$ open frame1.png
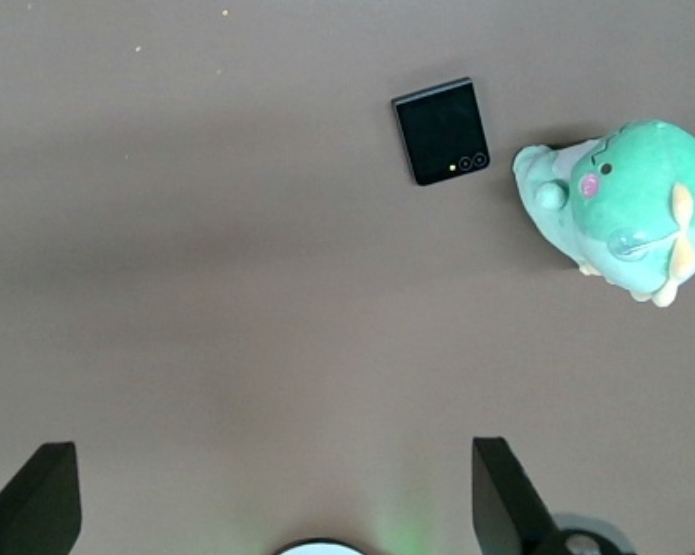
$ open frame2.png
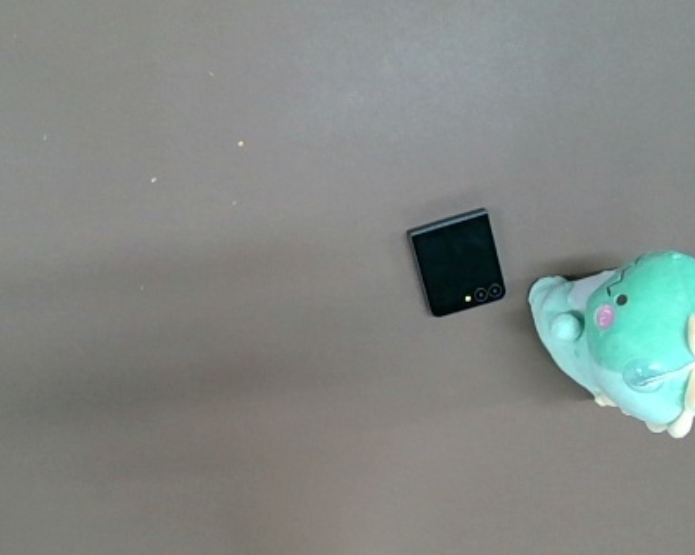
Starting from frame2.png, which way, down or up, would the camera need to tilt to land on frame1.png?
down
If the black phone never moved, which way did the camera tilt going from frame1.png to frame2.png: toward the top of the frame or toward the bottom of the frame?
toward the top of the frame
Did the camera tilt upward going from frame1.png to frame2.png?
yes
